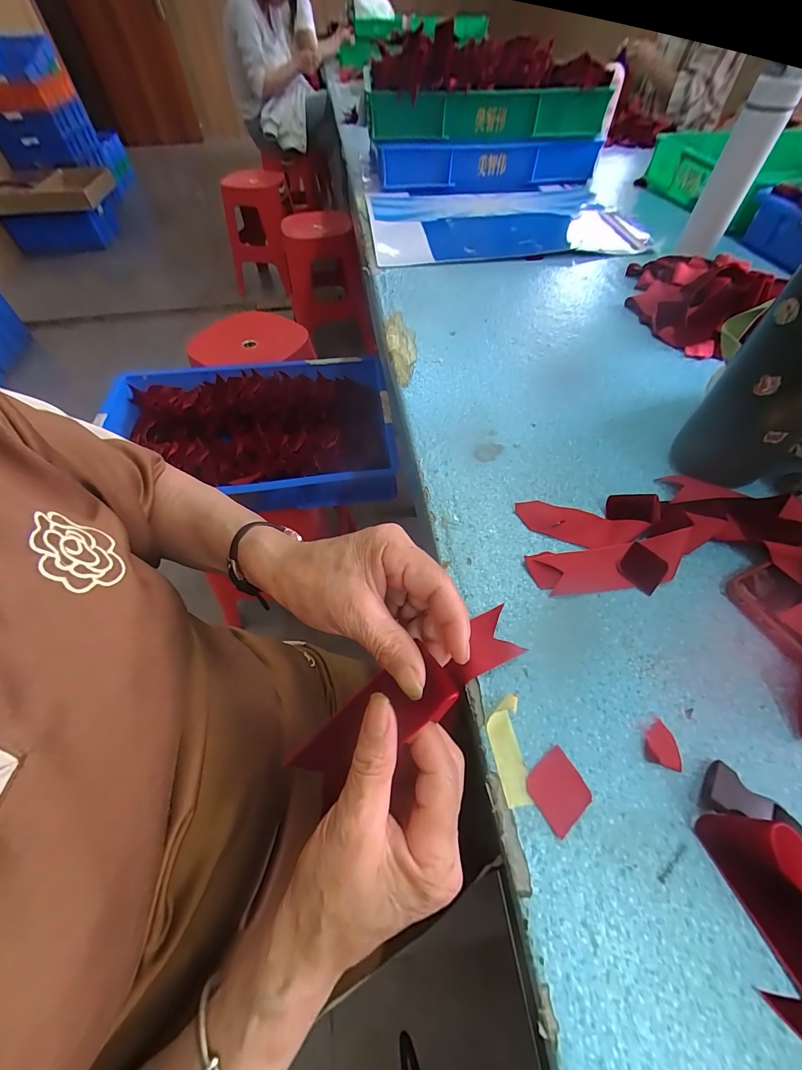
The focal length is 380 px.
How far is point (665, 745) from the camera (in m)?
0.248
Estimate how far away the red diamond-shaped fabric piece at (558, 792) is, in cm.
23.6
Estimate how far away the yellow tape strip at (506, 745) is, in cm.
24.3
